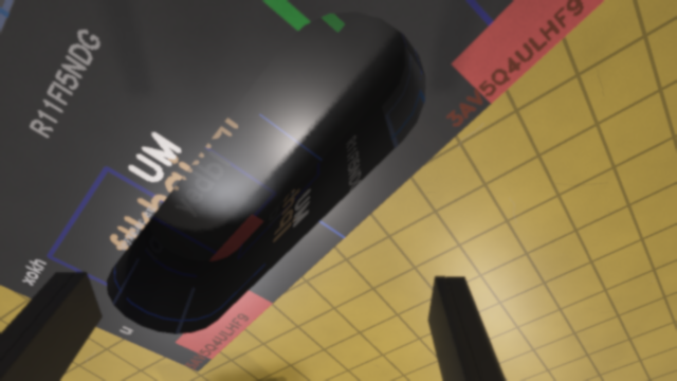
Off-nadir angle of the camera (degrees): 33
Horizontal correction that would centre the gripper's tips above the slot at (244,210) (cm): 2.1
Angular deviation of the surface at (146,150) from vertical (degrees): 90
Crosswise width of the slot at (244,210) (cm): 4.6
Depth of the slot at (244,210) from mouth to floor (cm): 4.5
